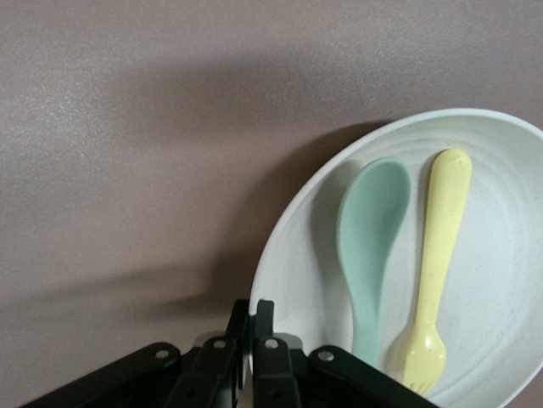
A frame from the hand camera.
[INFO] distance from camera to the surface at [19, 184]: 13 cm.
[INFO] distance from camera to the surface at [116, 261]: 15 cm.
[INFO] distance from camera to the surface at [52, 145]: 13 cm.
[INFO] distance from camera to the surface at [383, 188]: 16 cm.
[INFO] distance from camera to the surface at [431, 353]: 19 cm.
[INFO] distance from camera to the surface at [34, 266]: 14 cm.
